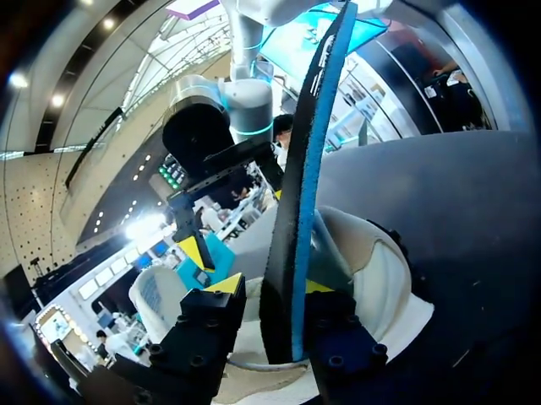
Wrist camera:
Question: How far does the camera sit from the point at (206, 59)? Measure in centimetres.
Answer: The point at (206, 59) has a depth from the camera of 400 centimetres.

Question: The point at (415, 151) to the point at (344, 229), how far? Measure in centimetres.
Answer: The point at (415, 151) and the point at (344, 229) are 31 centimetres apart.

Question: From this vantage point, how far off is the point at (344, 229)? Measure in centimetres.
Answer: The point at (344, 229) has a depth from the camera of 9 centimetres.

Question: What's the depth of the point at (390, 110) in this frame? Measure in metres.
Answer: The point at (390, 110) sits 1.30 metres from the camera.

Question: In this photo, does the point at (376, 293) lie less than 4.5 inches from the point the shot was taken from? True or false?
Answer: true

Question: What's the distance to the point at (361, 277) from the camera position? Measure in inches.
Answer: The point at (361, 277) is at a depth of 3 inches.

